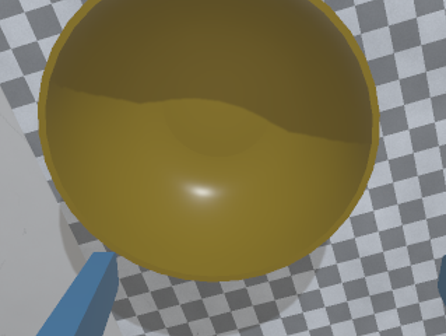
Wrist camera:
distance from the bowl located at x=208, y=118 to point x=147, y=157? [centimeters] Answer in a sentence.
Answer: The distance separating the bowl located at x=208, y=118 and point x=147, y=157 is roughly 3.6 centimetres.
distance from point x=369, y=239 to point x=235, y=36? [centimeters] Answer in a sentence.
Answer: The distance separating point x=369, y=239 and point x=235, y=36 is roughly 13.3 centimetres.
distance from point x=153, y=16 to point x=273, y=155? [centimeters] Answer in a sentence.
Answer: The distance separating point x=153, y=16 and point x=273, y=155 is roughly 8.8 centimetres.
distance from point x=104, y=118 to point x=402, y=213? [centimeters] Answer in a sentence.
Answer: The distance separating point x=104, y=118 and point x=402, y=213 is roughly 16.2 centimetres.
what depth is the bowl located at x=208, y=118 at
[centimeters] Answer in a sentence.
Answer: In this image, the depth of the bowl located at x=208, y=118 is roughly 26.7 centimetres.
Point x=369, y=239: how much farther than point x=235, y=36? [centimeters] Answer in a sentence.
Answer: The camera's distance to point x=369, y=239 is greater than its distance to point x=235, y=36 by 4.3 centimetres.
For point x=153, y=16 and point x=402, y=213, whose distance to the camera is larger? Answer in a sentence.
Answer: Comparing point x=402, y=213 and point x=153, y=16, the more distant object is point x=402, y=213.
